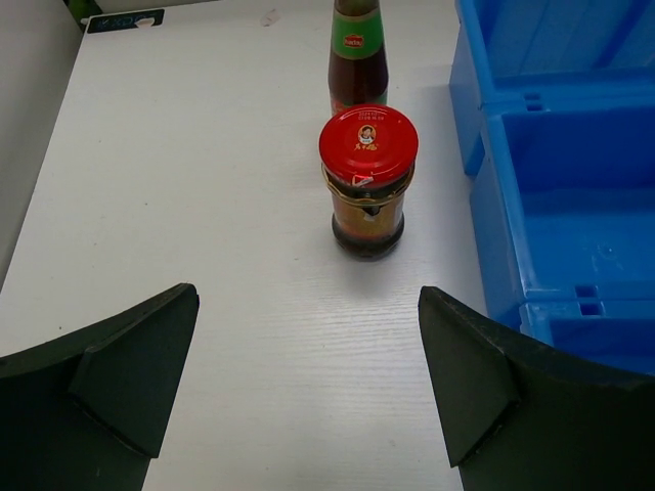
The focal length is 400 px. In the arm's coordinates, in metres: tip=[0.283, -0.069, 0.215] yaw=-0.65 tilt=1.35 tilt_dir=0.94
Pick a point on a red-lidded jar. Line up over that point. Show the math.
Red-lidded jar: at (369, 142)
Going straight down, the gripper lands at: (331, 379)
Error right in the picture ≈ 0.033 m
Error up in the picture ≈ 0.129 m
Picture right, in the arm's axes = (cos(yaw), sin(yaw)) = (cos(-0.65), sin(-0.65)) = (0.796, -0.605)
Picture up, in the arm's axes = (-sin(yaw), cos(yaw)) = (0.605, 0.796)
Move = error right × picture right + error up × picture up = 0.033 × (0.796, -0.605) + 0.129 × (0.605, 0.796) = (0.104, 0.083) m
Goal = tip + move = (0.283, -0.069) + (0.104, 0.083) = (0.387, 0.014) m
Length of the move = √(0.104² + 0.083²) = 0.133 m
Lined up already (within 0.02 m)? 0.133 ≥ 0.02, so no
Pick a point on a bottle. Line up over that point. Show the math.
Bottle: at (358, 74)
Going straight down, the gripper lands at: (331, 379)
Error right in the picture ≈ 0.028 m
Error up in the picture ≈ 0.217 m
Picture right, in the arm's axes = (cos(yaw), sin(yaw)) = (cos(-0.65), sin(-0.65)) = (0.796, -0.605)
Picture up, in the arm's axes = (-sin(yaw), cos(yaw)) = (0.605, 0.796)
Move = error right × picture right + error up × picture up = 0.028 × (0.796, -0.605) + 0.217 × (0.605, 0.796) = (0.154, 0.156) m
Goal = tip + move = (0.283, -0.069) + (0.154, 0.156) = (0.437, 0.087) m
Length of the move = √(0.154² + 0.156²) = 0.219 m
Lined up already (within 0.02 m)? 0.219 ≥ 0.02, so no
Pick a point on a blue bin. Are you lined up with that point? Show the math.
Blue bin: at (528, 55)
Going straight down, the gripper lands at: (331, 379)
Error right in the picture ≈ 0.213 m
Error up in the picture ≈ 0.320 m
Picture right, in the arm's axes = (cos(yaw), sin(yaw)) = (cos(-0.65), sin(-0.65)) = (0.796, -0.605)
Picture up, in the arm's axes = (-sin(yaw), cos(yaw)) = (0.605, 0.796)
Move = error right × picture right + error up × picture up = 0.213 × (0.796, -0.605) + 0.320 × (0.605, 0.796) = (0.363, 0.126) m
Goal = tip + move = (0.283, -0.069) + (0.363, 0.126) = (0.646, 0.057) m
Length of the move = √(0.363² + 0.126²) = 0.384 m
Lined up (within 0.02 m)? 0.384 ≥ 0.02, so no
